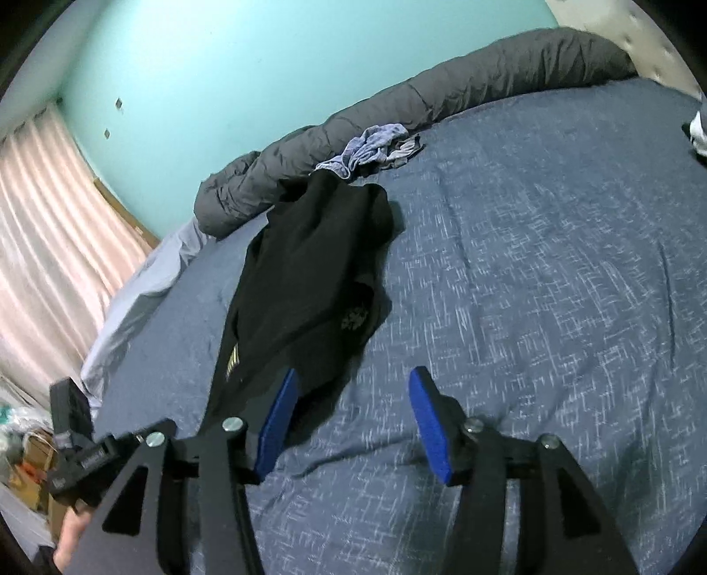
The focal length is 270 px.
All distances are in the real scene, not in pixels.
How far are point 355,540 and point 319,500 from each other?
4.4 centimetres

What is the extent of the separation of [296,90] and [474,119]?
2.596 feet

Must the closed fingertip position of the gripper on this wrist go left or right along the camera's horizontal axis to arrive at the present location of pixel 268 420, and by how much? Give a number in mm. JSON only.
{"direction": "left", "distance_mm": 29}

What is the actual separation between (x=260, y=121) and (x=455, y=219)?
1.16 meters

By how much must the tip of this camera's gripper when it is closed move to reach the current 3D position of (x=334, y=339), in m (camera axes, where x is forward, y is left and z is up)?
(0.095, 0.017, 0.009)

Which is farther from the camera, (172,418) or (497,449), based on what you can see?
(172,418)

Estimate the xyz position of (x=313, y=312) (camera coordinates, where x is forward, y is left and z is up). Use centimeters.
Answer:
(22.8, 3.3, -0.6)

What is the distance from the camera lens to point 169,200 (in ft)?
4.43

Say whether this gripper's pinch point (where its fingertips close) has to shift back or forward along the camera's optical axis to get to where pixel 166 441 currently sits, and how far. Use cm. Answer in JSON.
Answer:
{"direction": "back", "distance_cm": 6.5}

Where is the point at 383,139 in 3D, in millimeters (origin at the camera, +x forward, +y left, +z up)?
(548, -71, 388)

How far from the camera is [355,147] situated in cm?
57.8

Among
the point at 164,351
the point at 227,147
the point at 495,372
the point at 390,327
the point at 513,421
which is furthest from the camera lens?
the point at 227,147

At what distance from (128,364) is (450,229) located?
3.196 feet

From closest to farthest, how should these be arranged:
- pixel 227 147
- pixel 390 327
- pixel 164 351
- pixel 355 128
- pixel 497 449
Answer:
pixel 497 449 → pixel 390 327 → pixel 164 351 → pixel 355 128 → pixel 227 147

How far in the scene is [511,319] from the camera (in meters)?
0.18

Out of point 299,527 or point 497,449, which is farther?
point 299,527

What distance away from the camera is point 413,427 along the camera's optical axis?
0.17 metres

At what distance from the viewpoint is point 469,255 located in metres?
0.24

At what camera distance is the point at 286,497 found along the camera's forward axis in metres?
0.17

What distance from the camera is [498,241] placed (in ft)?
0.76

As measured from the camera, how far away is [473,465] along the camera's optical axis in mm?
60

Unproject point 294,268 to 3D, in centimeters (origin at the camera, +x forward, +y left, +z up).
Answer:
(27.9, 6.1, 3.9)

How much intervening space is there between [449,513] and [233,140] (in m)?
1.48

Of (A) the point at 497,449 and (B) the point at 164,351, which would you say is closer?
(A) the point at 497,449

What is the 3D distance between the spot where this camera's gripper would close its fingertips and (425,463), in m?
0.08

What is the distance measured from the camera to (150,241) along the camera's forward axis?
1533 mm

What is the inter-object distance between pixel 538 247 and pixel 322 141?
0.73 m
